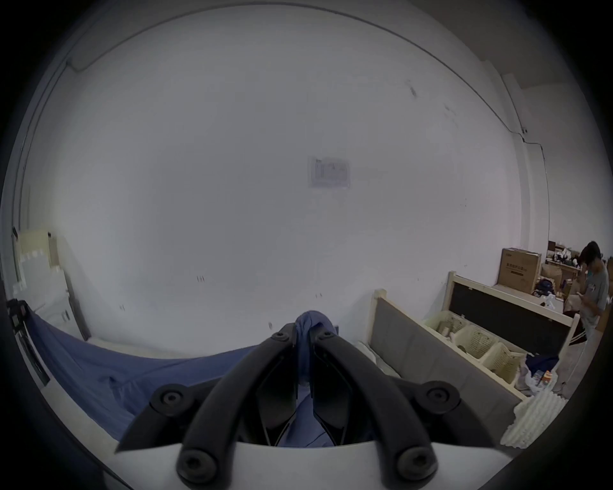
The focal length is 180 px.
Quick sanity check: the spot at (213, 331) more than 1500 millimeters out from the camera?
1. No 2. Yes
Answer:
1
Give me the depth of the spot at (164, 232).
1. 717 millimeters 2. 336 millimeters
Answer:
1
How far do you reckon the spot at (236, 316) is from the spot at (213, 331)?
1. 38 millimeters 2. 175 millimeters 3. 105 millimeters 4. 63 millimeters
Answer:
2
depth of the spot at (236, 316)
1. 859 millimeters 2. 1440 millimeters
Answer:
1
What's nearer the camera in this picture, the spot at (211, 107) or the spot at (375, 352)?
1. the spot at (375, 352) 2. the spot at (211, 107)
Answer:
2
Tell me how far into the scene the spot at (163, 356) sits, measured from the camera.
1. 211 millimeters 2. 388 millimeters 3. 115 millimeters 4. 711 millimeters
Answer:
4
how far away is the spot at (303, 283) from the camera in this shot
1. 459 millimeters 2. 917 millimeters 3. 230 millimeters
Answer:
2
